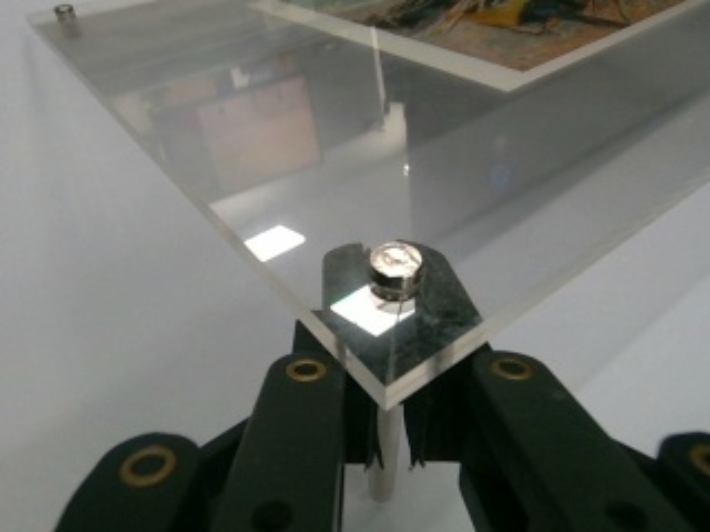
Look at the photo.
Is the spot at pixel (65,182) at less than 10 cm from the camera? no
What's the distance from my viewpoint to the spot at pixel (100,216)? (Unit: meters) It's roughly 0.153 m from the lens.
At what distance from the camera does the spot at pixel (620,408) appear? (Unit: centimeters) The spot at pixel (620,408) sits about 13.5 cm away.
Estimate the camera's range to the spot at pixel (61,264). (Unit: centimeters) About 14.0 cm from the camera.
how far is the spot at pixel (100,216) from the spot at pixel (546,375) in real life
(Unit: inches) 5.6 in or so.
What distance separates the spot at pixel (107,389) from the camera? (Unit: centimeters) 12.0 cm, roughly.
